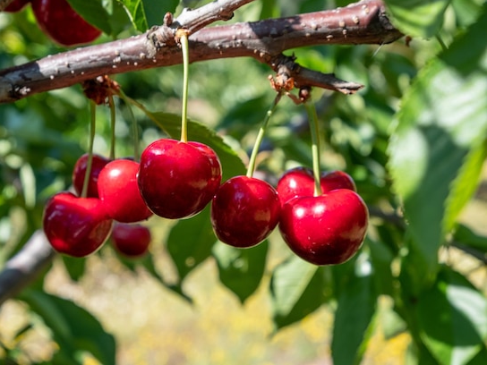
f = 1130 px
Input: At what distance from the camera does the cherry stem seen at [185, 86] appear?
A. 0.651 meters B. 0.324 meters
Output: B
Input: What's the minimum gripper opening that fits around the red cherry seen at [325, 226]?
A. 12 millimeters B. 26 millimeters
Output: B
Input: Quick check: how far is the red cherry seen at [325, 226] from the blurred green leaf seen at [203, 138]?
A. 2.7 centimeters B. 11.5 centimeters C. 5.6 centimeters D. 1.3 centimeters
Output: C
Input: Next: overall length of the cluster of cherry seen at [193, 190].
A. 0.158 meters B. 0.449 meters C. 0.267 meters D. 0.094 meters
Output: D
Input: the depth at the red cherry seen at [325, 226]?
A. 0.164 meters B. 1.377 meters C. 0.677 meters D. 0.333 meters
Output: D
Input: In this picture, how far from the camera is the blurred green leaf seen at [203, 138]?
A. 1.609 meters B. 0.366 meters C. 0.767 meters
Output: B
